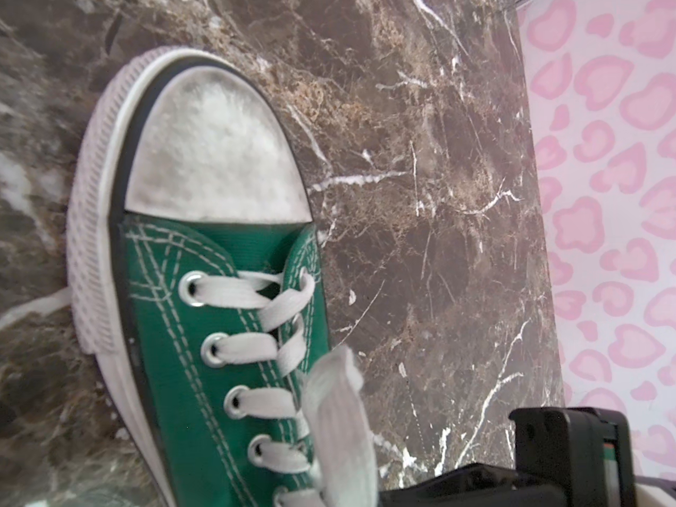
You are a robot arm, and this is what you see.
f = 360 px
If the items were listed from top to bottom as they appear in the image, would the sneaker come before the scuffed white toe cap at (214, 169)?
no
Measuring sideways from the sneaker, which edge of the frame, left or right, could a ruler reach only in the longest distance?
right
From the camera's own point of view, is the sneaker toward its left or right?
left
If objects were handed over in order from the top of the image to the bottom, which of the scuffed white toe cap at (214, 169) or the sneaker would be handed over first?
the scuffed white toe cap
